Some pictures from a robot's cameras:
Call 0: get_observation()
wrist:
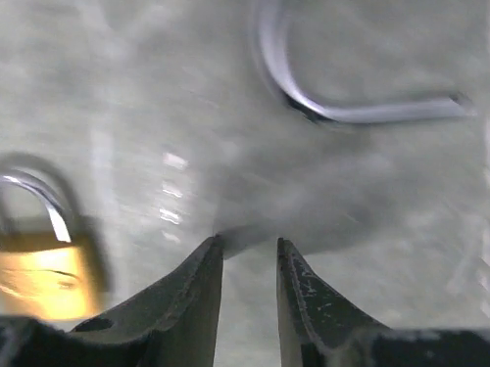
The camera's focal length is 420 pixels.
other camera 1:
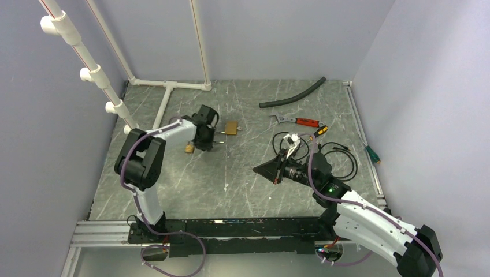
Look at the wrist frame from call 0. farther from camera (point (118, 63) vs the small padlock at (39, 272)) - The small padlock at (39, 272).
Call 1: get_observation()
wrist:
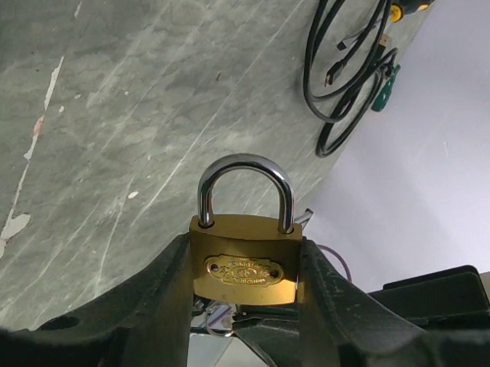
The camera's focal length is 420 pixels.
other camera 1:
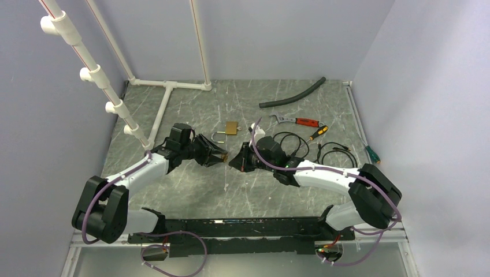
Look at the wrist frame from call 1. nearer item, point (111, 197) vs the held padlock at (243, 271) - The held padlock at (243, 271).
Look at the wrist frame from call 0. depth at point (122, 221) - 0.149 m.
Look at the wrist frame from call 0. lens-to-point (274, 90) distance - 0.125 m.
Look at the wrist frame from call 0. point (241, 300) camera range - 0.163 m.
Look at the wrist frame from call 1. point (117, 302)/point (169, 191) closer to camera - Point (117, 302).
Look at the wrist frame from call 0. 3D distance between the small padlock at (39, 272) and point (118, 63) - 0.076 m.
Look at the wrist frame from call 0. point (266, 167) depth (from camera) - 0.137 m.
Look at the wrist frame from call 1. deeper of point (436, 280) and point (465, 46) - Point (465, 46).
